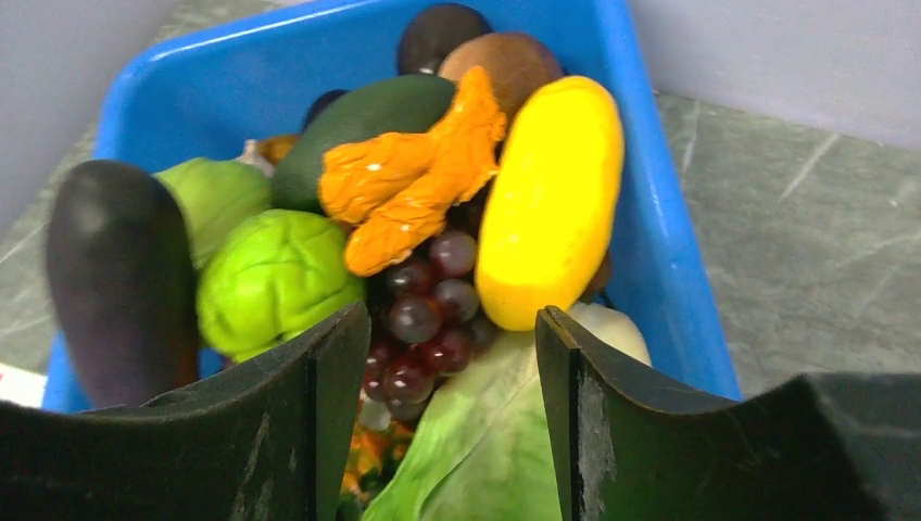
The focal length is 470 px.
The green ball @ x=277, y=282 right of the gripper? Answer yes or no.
no
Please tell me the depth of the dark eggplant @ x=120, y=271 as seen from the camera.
about 15.8 centimetres
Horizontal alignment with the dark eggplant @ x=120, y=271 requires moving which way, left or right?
left
